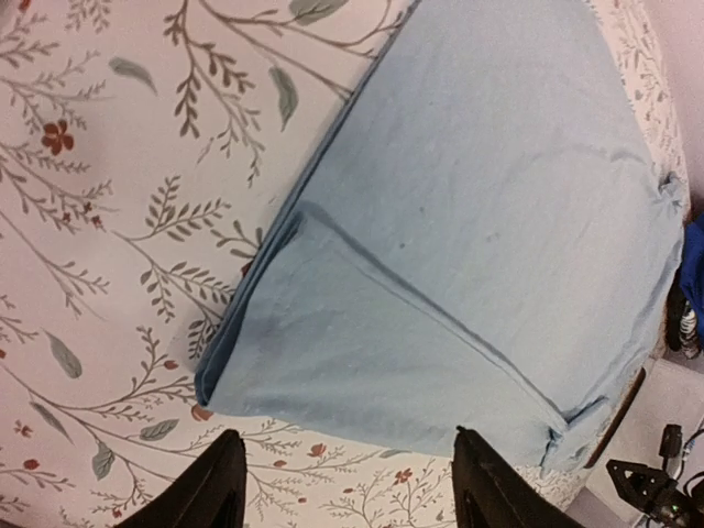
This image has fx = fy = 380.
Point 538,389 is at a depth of 13.0 in.
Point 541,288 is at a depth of 10.9 in.
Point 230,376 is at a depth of 6.8 in.
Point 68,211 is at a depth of 4.7 in.
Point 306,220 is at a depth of 6.7 in.
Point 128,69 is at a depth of 4.6 in.
